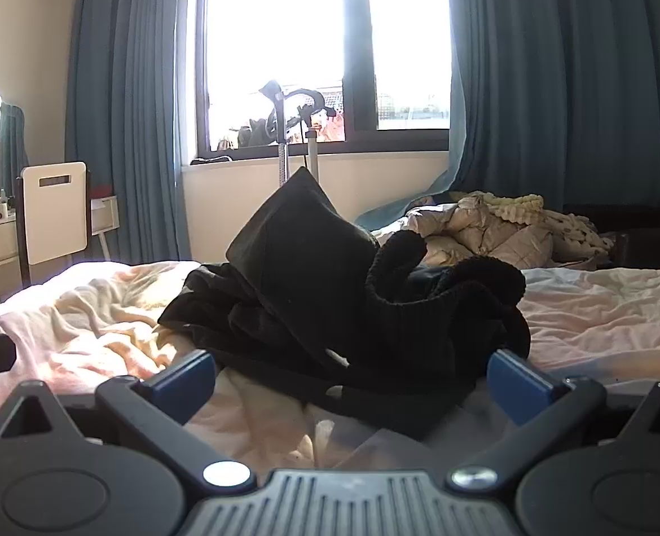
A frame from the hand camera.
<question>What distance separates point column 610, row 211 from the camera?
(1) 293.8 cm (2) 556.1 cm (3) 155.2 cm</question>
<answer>(3) 155.2 cm</answer>
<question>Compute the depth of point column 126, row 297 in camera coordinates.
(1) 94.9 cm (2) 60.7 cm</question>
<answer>(2) 60.7 cm</answer>
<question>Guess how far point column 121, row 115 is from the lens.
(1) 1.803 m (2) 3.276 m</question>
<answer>(1) 1.803 m</answer>
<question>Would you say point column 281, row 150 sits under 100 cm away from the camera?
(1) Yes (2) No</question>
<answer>(2) No</answer>
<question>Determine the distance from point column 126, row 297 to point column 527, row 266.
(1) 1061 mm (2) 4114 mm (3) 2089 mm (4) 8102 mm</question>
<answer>(1) 1061 mm</answer>
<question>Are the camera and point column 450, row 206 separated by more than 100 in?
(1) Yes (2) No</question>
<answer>(2) No</answer>
